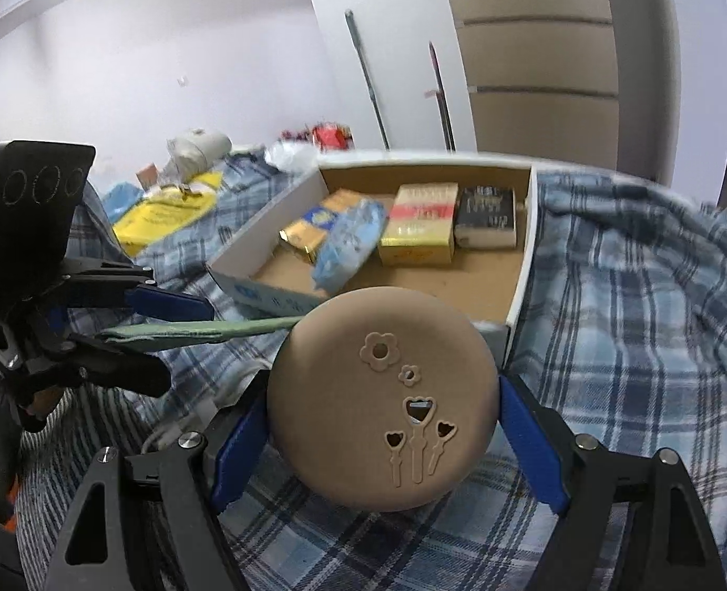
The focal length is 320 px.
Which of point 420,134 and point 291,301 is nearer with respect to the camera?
point 291,301

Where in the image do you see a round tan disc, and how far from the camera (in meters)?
[381, 405], 0.096 meters

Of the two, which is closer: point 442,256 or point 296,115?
point 442,256

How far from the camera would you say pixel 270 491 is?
147mm

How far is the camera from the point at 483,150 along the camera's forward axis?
40.72 inches

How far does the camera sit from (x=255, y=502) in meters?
0.143

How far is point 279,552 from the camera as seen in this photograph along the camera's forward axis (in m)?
0.119

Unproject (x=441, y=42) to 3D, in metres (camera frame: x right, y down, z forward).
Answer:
(0.355, -1.225, 1.180)

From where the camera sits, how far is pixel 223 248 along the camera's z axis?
0.885 feet

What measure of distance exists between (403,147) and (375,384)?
1.891 m

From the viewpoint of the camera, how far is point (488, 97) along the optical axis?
2.874 ft

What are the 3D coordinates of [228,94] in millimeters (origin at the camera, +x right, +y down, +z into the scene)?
(-1203, -1719, 2227)

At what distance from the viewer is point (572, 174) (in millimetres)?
295

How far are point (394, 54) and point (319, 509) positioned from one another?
5.997 feet

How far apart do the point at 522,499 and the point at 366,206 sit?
23.1 centimetres

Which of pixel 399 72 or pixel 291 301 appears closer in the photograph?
pixel 291 301

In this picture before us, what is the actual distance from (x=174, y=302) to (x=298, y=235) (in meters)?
0.148

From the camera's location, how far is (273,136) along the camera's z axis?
8.996 ft
